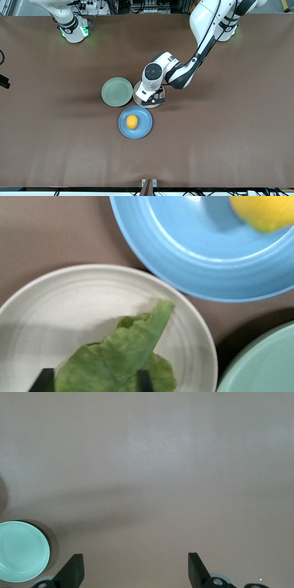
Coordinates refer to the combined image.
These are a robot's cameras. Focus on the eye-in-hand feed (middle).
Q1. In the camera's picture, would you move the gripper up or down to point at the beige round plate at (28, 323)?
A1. up

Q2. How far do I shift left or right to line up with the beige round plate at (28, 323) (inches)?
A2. 2.2 left

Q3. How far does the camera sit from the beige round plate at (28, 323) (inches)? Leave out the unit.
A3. 8.3

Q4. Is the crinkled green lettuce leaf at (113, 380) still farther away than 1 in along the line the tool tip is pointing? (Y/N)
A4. Y.

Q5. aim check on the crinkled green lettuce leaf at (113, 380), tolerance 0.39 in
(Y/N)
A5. N.

